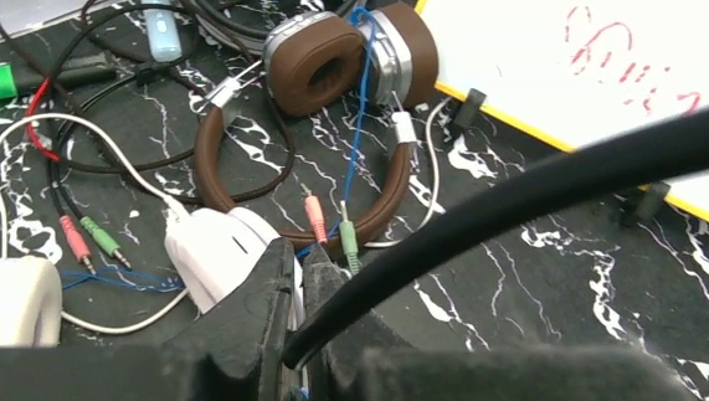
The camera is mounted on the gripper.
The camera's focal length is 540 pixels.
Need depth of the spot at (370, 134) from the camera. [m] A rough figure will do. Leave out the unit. 0.43
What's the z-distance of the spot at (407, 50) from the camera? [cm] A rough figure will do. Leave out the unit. 39
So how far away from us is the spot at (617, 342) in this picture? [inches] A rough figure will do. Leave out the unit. 15
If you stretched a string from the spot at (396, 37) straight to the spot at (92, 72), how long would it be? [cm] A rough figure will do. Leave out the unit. 23
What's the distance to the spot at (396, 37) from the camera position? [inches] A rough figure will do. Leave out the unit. 16
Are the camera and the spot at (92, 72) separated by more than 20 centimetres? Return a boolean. true
